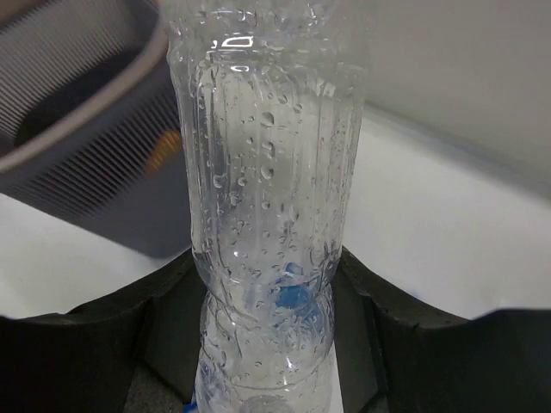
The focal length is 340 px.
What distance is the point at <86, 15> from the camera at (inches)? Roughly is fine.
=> 17in.
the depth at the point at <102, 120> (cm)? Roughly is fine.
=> 28cm.
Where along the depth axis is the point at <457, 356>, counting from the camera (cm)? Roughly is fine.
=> 4cm.
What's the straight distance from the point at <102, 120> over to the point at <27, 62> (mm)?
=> 245mm.
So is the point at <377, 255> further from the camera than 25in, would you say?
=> No.
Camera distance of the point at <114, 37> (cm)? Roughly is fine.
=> 45cm.
